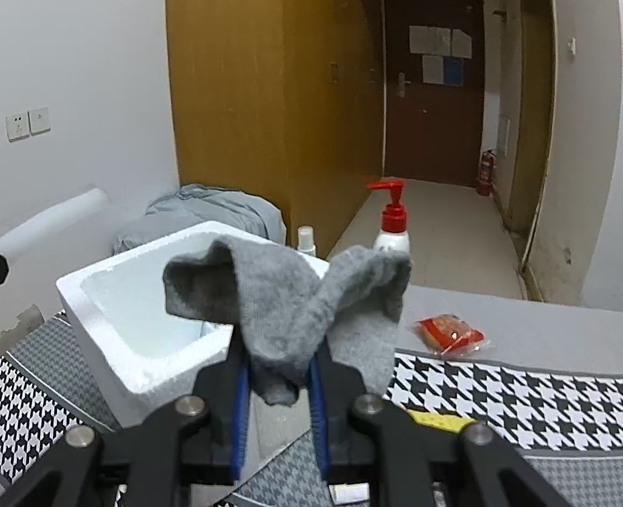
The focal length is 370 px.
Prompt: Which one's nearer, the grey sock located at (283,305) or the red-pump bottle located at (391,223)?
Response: grey sock

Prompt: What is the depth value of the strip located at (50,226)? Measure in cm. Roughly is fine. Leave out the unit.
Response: 16

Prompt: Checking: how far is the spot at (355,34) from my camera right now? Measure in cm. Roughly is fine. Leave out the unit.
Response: 218

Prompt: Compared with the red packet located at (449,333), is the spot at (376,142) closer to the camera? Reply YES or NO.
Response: NO

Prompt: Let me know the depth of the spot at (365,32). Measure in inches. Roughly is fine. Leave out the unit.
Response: 97

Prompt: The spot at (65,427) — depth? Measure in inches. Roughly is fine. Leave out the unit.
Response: 11

